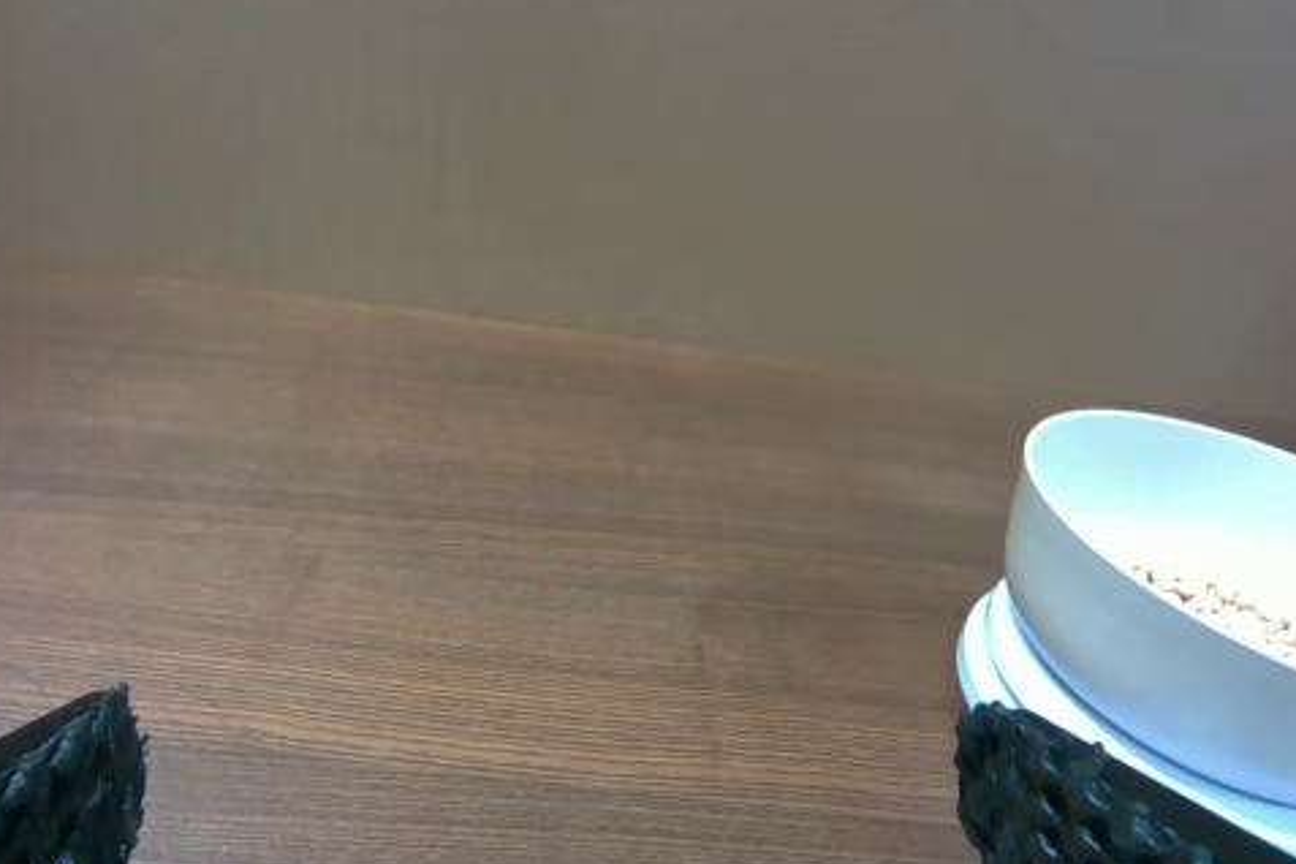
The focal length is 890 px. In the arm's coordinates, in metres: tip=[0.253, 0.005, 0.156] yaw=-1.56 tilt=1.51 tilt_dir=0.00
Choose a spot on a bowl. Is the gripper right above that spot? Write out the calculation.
Bowl: pixel (1158, 487)
Spot straight below the gripper: below the image
Error right in the image ≈ 0.264 m
Error up in the image ≈ 0.247 m
Image right, in the arm's axes = (cos(yaw), sin(yaw)) = (cos(-1.56), sin(-1.56)) = (0.011, -1.000)
Image up, in the arm's axes = (-sin(yaw), cos(yaw)) = (1.000, 0.011)
Move = error right × image right + error up × image up = 0.264 × (0.011, -1.000) + 0.247 × (1.000, 0.011) = (0.250, -0.261) m
New position = tip + move = (0.253, 0.005) + (0.250, -0.261) = (0.503, -0.256) m
Length of the move = √(0.250² + (-0.261)²) = 0.361 m
Lined up (within 0.02 m)? 0.361 ≥ 0.02, so no
